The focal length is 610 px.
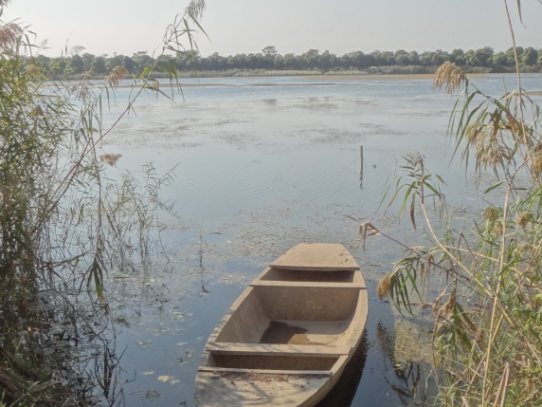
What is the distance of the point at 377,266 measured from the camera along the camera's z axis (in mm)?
7124

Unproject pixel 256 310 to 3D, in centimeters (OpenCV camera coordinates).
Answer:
(-13, 98, 549)

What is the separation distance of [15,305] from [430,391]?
324 cm

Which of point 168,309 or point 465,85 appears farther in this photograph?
point 168,309

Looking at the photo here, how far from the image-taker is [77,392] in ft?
14.9

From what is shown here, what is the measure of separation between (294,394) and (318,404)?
1.98 ft

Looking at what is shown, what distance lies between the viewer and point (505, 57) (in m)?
3.02

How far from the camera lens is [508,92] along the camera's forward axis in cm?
302

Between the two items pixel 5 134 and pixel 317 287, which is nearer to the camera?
pixel 5 134

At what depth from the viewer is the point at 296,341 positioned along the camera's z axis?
5.42 metres

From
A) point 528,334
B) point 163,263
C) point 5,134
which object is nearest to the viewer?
point 528,334

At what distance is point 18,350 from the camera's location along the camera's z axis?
170 inches

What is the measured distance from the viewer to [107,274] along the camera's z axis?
23.3ft

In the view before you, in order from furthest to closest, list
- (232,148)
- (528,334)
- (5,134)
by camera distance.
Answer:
(232,148) > (5,134) > (528,334)

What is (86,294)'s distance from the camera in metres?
6.44

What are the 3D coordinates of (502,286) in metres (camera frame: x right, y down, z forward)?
(1.14, 0.41, 2.96)

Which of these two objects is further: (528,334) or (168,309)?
(168,309)

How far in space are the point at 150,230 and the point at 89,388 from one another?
13.3 ft

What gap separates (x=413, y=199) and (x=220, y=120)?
16.8 m

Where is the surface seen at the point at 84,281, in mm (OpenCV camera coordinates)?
(-1977, 832, 6481)

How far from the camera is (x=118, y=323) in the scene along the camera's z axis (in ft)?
19.2

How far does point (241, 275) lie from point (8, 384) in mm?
3644

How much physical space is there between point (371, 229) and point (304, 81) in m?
40.0
